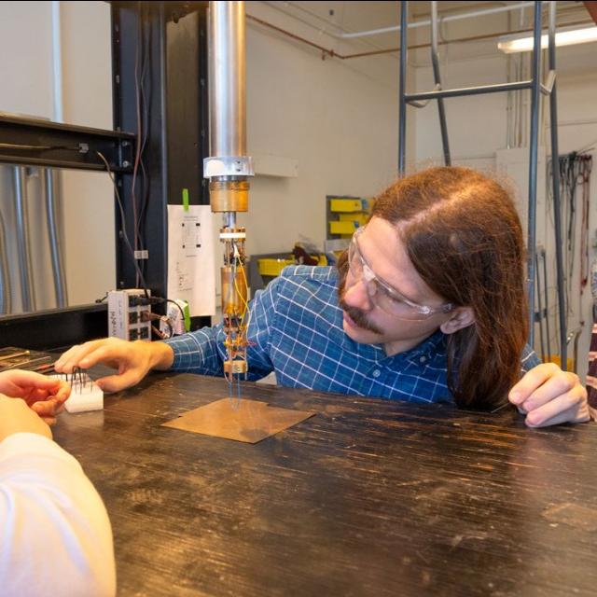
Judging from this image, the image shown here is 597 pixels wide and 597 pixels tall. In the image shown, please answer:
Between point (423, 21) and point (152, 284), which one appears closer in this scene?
point (152, 284)

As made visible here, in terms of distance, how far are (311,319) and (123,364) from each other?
37 cm

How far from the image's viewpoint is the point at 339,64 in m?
4.22

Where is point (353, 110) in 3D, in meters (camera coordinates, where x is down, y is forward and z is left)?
(-1.34, 4.46, -0.39)

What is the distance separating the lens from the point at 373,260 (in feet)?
3.29

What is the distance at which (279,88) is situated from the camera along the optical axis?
3650 millimetres

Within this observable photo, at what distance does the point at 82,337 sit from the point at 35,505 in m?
1.21

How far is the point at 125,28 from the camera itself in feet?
5.59

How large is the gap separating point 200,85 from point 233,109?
1269 mm

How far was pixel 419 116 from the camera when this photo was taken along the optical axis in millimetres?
5344

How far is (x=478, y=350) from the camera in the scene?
1.06 meters

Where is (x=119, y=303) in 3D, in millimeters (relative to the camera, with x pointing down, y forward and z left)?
(13, 1580, 450)

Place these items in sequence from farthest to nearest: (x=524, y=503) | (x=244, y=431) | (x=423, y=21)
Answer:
(x=423, y=21) > (x=244, y=431) > (x=524, y=503)

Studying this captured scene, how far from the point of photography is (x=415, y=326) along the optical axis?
1.05 m

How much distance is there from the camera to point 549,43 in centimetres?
222

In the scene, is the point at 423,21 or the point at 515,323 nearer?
the point at 515,323

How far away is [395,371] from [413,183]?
1.11 feet

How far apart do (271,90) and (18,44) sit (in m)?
1.84

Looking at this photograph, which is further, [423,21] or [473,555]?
[423,21]

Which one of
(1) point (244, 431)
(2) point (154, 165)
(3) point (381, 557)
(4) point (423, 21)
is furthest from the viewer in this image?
(4) point (423, 21)

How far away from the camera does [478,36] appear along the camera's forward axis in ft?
14.8

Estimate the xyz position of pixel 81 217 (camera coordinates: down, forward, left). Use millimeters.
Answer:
(-310, 2410, 834)

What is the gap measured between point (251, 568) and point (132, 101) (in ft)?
4.95
